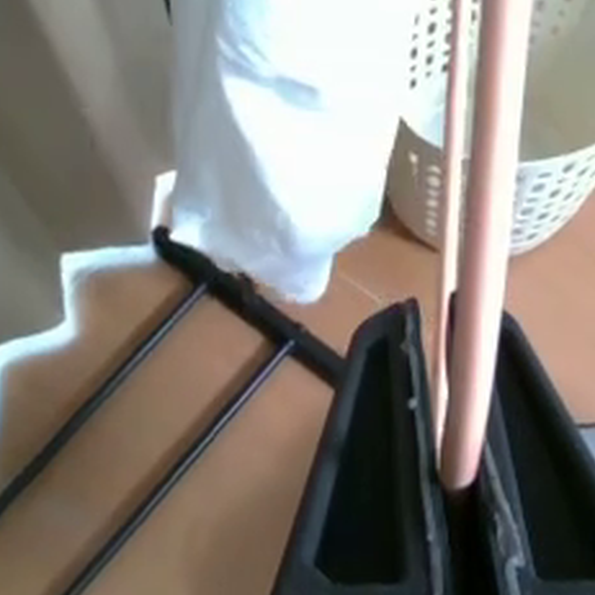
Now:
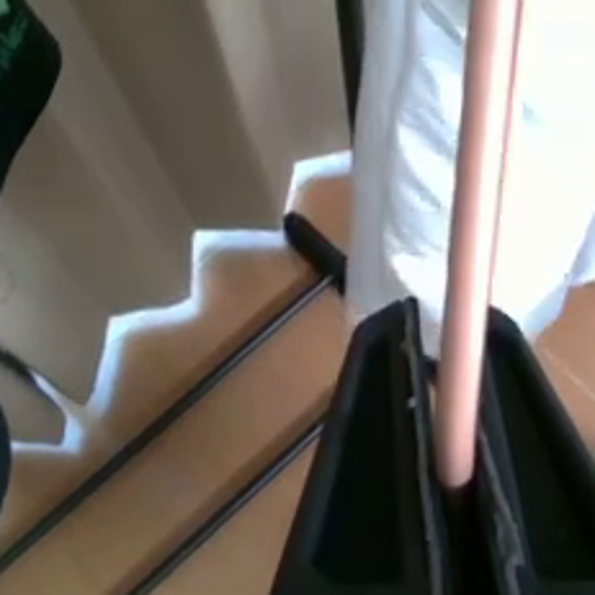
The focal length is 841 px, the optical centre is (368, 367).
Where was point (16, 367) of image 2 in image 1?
out of view
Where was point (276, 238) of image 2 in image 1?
[147, 253]
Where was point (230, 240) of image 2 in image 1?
[101, 261]
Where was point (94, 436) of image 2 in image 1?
out of view
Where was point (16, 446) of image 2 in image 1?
out of view
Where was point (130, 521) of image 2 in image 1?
[29, 552]
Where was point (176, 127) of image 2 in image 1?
[26, 147]
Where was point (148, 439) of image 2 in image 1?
[37, 467]
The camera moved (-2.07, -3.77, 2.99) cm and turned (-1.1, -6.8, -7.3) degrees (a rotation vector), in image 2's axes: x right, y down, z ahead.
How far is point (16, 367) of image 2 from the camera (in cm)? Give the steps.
In image 1: out of view, so can't triangulate
Depth by eye ≈ 104.1 cm
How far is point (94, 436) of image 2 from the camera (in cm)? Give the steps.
In image 1: out of view, so can't triangulate
Depth by eye ≈ 125.8 cm
